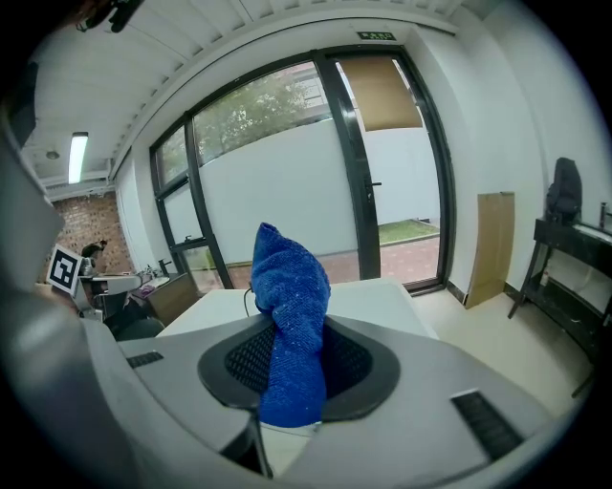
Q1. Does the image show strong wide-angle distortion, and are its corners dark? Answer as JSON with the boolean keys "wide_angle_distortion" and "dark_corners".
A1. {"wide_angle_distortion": true, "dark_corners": true}

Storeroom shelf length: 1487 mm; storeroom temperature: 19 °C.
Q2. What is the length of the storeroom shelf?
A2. 1487 mm

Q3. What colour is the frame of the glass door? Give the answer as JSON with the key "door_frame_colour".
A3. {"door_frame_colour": "black"}

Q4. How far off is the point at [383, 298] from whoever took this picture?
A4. approx. 0.77 meters

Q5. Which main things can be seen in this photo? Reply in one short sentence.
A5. A gripper, a cloth, a white table, a glass door and windows, a dark bag on a black stand, and a brick wall are in view.

